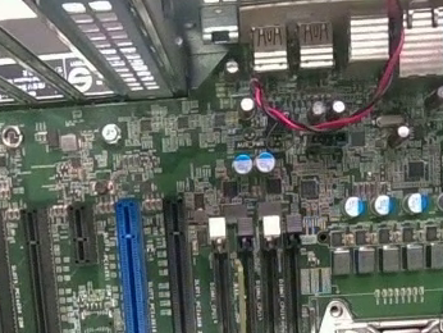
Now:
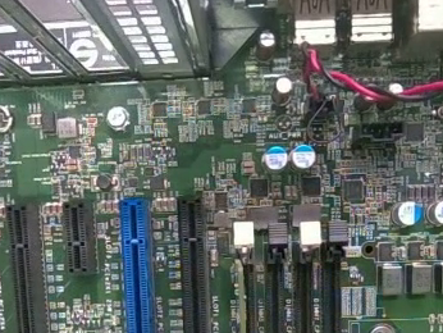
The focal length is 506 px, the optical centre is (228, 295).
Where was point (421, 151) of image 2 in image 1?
[364, 155]
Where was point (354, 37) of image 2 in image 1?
[302, 64]
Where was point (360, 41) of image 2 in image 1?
[307, 67]
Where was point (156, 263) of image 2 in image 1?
[147, 253]
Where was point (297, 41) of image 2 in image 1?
[256, 68]
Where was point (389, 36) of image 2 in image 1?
[331, 63]
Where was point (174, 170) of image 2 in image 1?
[159, 176]
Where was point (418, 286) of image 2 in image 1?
[363, 266]
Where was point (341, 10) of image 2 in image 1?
[292, 40]
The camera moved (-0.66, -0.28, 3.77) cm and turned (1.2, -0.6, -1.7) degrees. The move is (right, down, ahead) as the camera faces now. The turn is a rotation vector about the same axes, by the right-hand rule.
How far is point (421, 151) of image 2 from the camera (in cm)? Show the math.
In image 1: (364, 155)
Lens distortion: small
Without the rotation = (364, 155) rotated by (-1.2, 0.6, 1.7) degrees = (373, 170)
Disparity in x = 373 - 421 = -48 px
Pixels from centre = 373 - 228 = 145 px
Depth = (focal length * move right - pixels from centre * move ahead) / disparity = (506 * (-0.66) - 145 * 3.77) / (-48) = (-333.96 - 546.65) / (-48) = -880.61 / (-48) = 18.3 cm
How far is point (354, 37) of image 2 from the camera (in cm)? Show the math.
In image 1: (302, 64)
Lens distortion: small
Without the rotation = (302, 64) rotated by (-1.2, 0.6, 1.7) degrees = (313, 79)
Disparity in y = 79 - 37 = 42 px
Pixels from centre = 79 - 295 = -216 px
Depth = (focal length * move down - pixels from centre * move ahead) / disparity = (506 * (-0.28) - (-216) * 3.77) / 42 = (-141.68 - (-814.32)) / 42 = 672.64 / 42 = 16.0 cm
